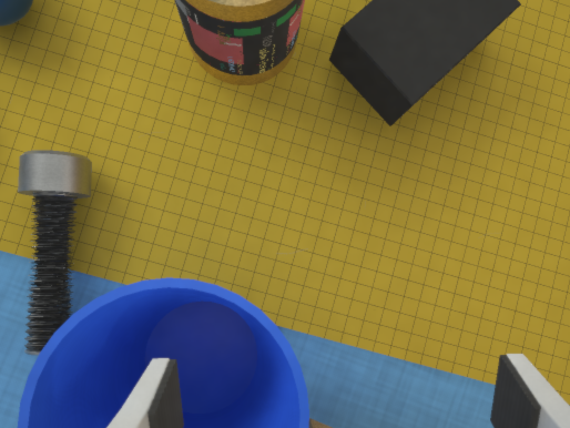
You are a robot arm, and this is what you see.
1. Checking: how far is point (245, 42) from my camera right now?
213 mm
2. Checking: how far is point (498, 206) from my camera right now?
269 mm
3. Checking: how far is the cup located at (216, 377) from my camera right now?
248 mm
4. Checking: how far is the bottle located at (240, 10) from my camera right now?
185 mm
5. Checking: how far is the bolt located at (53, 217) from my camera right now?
232 mm
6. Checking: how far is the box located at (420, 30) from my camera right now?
232 mm
